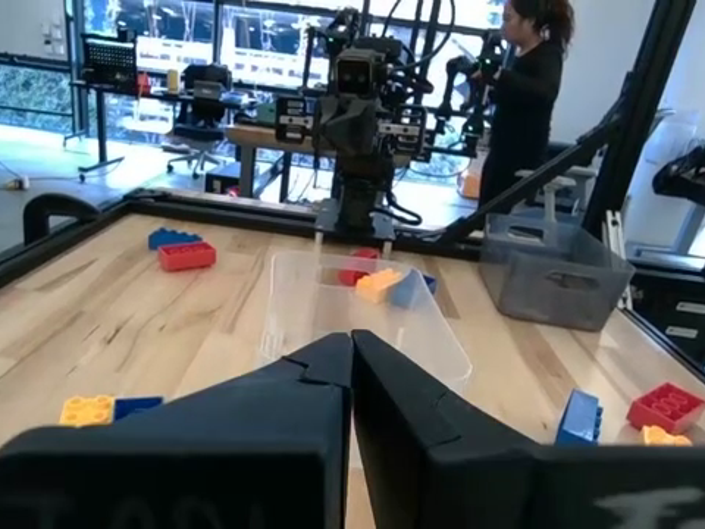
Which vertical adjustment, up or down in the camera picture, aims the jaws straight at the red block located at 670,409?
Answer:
down
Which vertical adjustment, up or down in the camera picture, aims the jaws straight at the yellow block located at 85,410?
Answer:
down
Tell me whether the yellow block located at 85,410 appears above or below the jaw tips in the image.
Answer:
below
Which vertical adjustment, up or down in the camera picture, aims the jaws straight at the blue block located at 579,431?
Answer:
down
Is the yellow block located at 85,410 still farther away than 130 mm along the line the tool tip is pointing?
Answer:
yep
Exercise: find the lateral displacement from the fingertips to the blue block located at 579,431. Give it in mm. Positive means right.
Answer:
195
